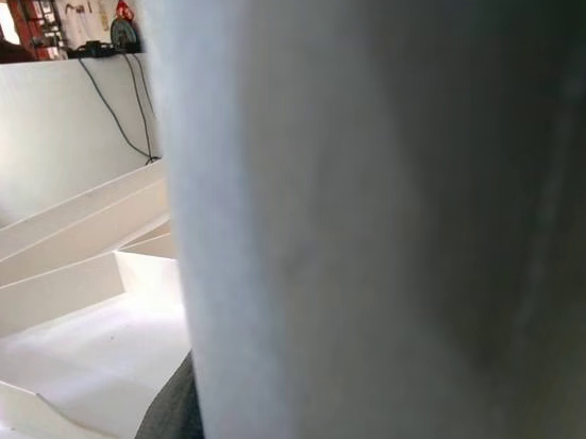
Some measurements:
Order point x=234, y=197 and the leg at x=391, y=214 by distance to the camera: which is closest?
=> The leg at x=391, y=214 is closer to the camera.
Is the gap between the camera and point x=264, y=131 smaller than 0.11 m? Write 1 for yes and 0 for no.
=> 1
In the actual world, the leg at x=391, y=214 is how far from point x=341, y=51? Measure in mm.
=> Estimated: 30 mm.
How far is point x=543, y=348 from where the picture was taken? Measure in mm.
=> Roughly 110 mm.
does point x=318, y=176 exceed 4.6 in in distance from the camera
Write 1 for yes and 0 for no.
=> 0
